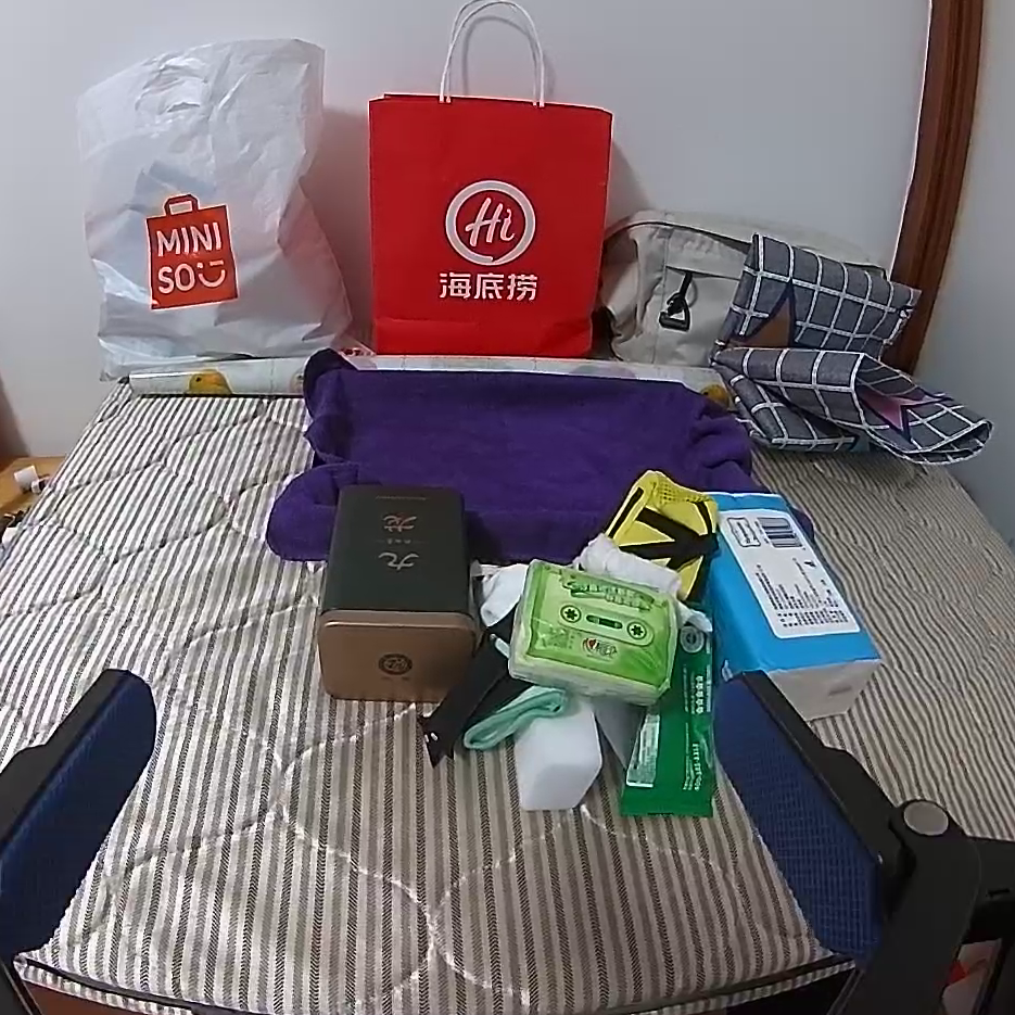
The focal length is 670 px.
If I add a logo on one half, which half keeps it off the part of the grey bag at 664,284, right or left?
=> Left.
If I flick the blue tissue box at 790,599 sideways toward whichever left-or-right border of the image is farthest, does it go right or left?
=> Left.
If a short strip of tape had to go all the way around its width, which is it less likely to reach around, the dark tin box at 394,593 or the white plastic bag at 208,219?
=> The white plastic bag.
For a person standing where the camera is and facing the same way, which hand, left or right, is farther from the green sachet at 670,746?
=> Left.
